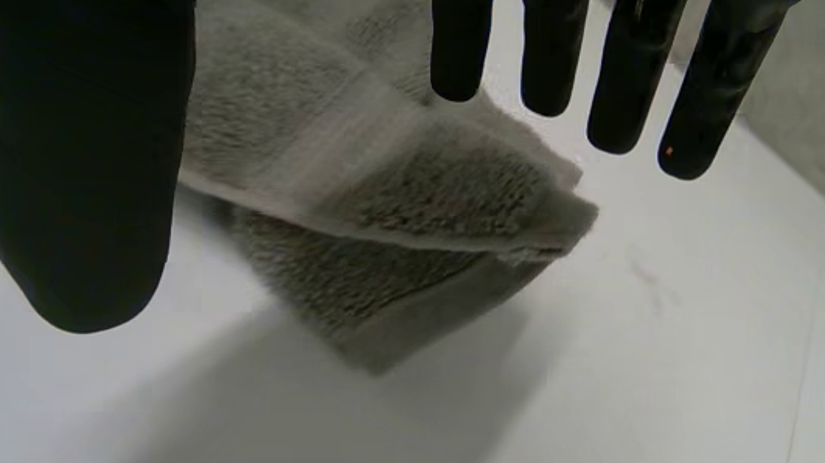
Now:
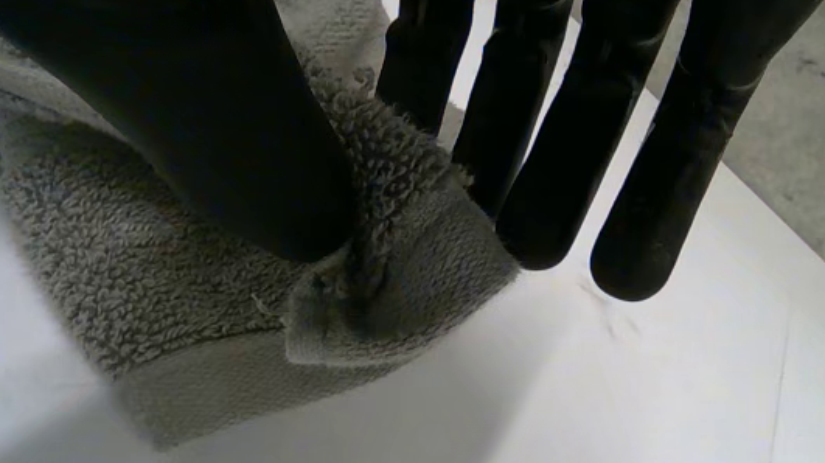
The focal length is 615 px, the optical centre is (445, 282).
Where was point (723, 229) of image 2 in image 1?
[759, 201]
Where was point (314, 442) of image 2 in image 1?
[456, 377]
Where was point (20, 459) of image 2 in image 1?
[287, 385]
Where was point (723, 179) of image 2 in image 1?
[760, 153]
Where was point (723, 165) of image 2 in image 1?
[760, 139]
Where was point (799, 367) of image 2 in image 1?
out of view
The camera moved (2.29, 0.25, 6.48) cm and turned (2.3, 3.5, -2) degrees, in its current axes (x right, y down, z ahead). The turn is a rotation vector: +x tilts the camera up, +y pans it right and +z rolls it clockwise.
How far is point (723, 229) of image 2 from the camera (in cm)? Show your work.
In image 1: (759, 201)
Lens distortion: small
Corrected for the turn = (759, 201) rotated by (-2.3, -3.5, 2) degrees = (714, 238)
Disparity in x = 714 - 723 = -9 px, too small to triangulate
Depth by eye ≈ 45.9 cm
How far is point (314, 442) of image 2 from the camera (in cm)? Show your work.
In image 1: (456, 377)
Lens distortion: small
Corrected for the turn = (456, 377) rotated by (-2.3, -3.5, 2) degrees = (415, 402)
Disparity in x = 415 - 314 = 101 px
Pixels from centre = 415 - 445 = -30 px
Depth = (focal length * move right - pixels from centre * move ahead) / disparity = (615 * 2.29 - (-30) * 6.48) / 101 = (1408.35 - (-194.4)) / 101 = 1602.75 / 101 = 15.9 cm
